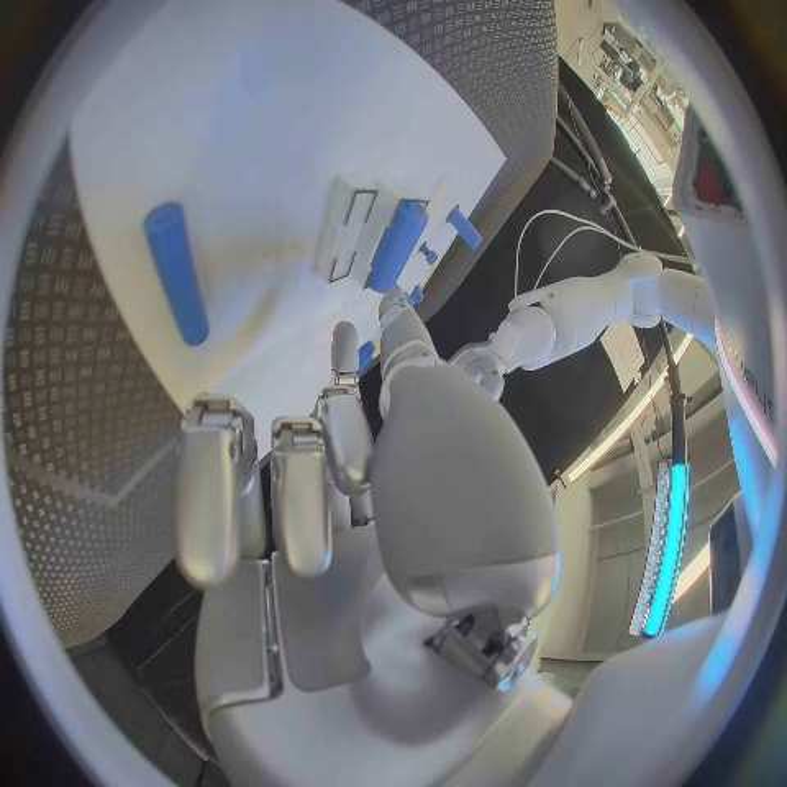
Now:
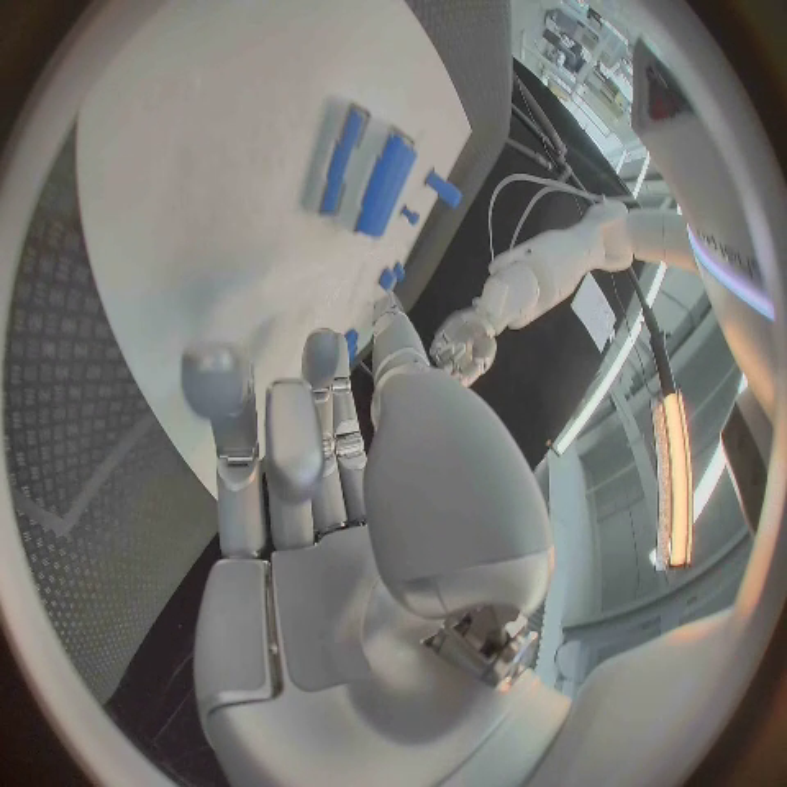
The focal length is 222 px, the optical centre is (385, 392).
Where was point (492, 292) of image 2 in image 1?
[506, 334]
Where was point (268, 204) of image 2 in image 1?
[280, 282]
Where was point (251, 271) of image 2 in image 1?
[269, 328]
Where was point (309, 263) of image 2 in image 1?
[322, 309]
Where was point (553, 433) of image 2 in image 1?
[565, 462]
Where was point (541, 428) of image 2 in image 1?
[555, 453]
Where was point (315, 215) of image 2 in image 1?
[325, 280]
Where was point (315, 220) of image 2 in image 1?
[326, 283]
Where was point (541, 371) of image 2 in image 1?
[560, 399]
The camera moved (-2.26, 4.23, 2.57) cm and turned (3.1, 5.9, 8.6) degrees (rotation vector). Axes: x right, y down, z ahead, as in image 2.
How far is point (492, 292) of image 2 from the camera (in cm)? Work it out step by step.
Match in image 1: (506, 334)
Lens distortion: too large to triangulate
Depth: about 33.1 cm
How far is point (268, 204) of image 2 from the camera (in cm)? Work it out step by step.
Match in image 1: (280, 282)
Lens distortion: too large to triangulate
Depth: about 9.1 cm
